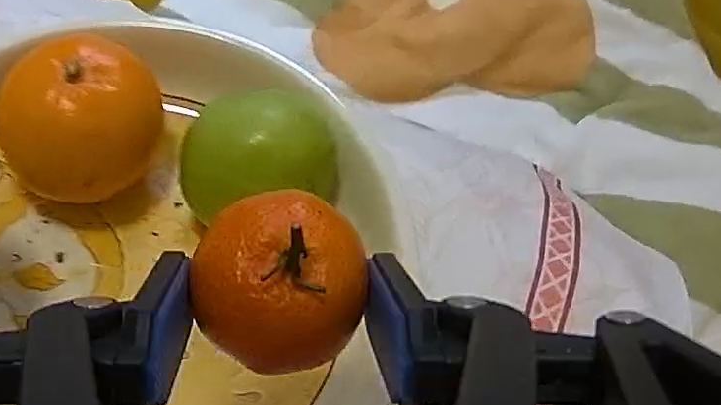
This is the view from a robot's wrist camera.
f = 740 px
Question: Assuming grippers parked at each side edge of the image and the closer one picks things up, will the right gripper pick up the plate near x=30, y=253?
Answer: no

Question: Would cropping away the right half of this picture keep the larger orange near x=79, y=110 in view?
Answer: yes

